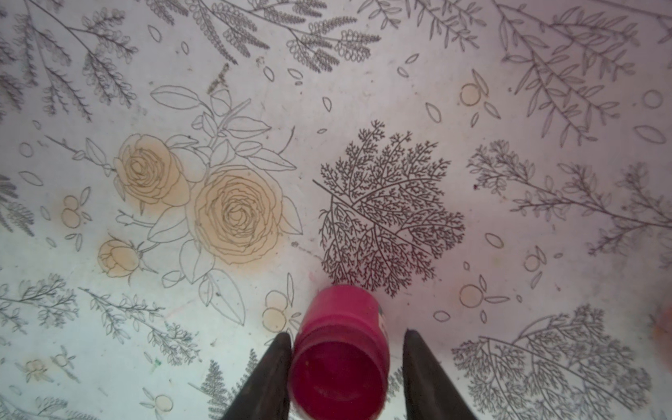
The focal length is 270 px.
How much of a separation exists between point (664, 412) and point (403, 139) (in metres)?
0.15

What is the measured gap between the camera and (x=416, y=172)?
0.10m

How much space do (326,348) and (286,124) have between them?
0.07 metres

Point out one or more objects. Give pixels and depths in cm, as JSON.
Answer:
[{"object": "floral table", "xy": [381, 84], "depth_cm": 9.7}]

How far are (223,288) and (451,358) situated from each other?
0.318 ft

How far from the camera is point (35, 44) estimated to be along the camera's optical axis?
0.10 m

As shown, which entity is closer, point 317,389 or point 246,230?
point 317,389

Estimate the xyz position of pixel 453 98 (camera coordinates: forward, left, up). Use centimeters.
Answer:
(9.6, -4.4, 3.9)

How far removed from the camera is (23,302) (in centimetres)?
11.8

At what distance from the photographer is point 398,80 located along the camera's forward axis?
0.10 metres

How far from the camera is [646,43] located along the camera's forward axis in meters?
0.09

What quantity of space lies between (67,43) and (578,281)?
21.0 centimetres

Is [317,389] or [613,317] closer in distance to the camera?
[317,389]

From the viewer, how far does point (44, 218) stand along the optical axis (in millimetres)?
112

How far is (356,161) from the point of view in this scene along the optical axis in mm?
102

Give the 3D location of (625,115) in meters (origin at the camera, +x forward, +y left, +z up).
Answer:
(0.093, -0.106, 0.032)

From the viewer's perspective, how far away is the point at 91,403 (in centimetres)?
12.7
